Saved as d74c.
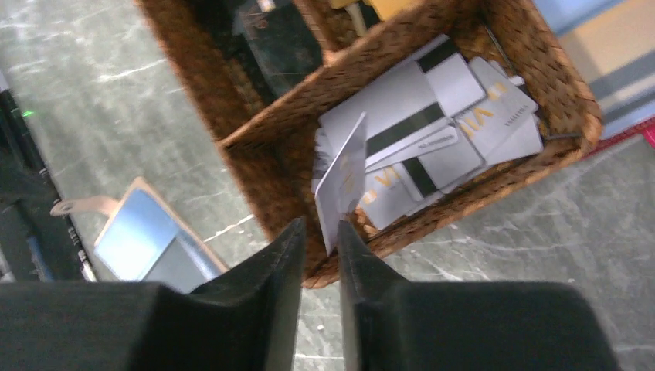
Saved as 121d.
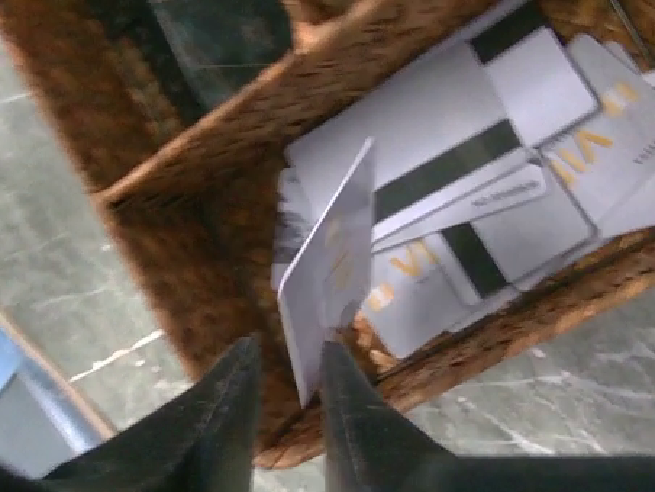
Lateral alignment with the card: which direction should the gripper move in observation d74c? right
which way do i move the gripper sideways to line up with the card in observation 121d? right
